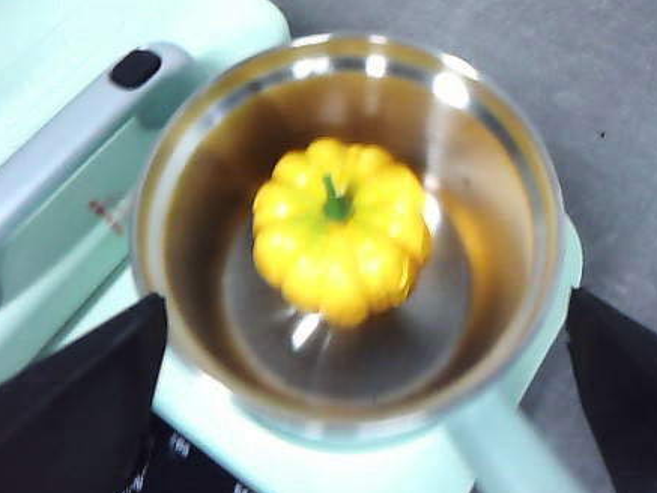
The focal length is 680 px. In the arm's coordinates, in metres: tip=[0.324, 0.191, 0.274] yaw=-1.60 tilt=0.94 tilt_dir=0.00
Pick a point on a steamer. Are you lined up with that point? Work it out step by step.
Steamer: pixel (477, 281)
Spot straight below the gripper: (375, 425)
Offset right in the image ~ 0.043 m
Offset up in the image ~ 0.069 m
Image right, in the arm's axes = (cos(yaw), sin(yaw)) = (cos(-1.60), sin(-1.60)) = (-0.029, -1.000)
Image up, in the arm's axes = (-sin(yaw), cos(yaw)) = (1.000, -0.029)
Move = offset right * image right + offset up * image up = 0.043 * (-0.029, -1.000) + 0.069 * (1.000, -0.029) = (0.068, -0.045) m
Target = tip + move = (0.324, 0.191) + (0.068, -0.045) = (0.392, 0.146) m
Distance to move = sqrt(0.068**2 + (-0.045)**2) = 0.082 m
Lined up (within 0.02 m)? 0.082 >= 0.02, so no
